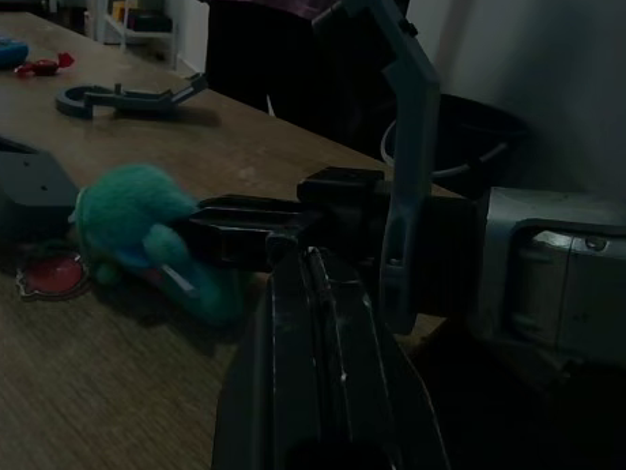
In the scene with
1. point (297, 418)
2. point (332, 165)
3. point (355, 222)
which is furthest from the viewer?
point (332, 165)

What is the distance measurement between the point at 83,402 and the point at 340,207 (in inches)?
5.16

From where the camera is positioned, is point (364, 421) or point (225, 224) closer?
point (364, 421)

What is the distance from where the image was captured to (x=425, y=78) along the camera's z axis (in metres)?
0.209

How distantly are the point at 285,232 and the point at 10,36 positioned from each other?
67.2 centimetres

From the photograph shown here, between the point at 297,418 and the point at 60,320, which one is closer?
the point at 297,418

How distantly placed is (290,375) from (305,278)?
0.023m

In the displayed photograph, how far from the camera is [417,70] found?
0.209 meters

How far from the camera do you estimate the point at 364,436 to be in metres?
0.067

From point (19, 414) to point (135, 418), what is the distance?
0.044 m

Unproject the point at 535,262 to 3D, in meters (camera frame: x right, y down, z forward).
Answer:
(0.082, 0.010, 0.214)

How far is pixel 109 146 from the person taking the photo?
0.447m

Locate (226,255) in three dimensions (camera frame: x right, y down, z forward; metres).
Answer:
(-0.039, 0.009, 0.252)

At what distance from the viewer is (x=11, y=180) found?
0.297 m

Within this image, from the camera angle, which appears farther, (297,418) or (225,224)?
(225,224)

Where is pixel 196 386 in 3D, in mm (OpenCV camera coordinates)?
(-50, 65, 241)

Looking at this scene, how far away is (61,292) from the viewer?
277 millimetres

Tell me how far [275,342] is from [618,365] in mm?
176

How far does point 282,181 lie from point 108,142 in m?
0.153

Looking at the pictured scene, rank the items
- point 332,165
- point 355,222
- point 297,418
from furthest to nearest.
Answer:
point 332,165
point 355,222
point 297,418

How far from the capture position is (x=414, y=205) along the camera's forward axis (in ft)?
0.740

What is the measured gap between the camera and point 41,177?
1.028 feet

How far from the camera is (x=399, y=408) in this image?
72mm
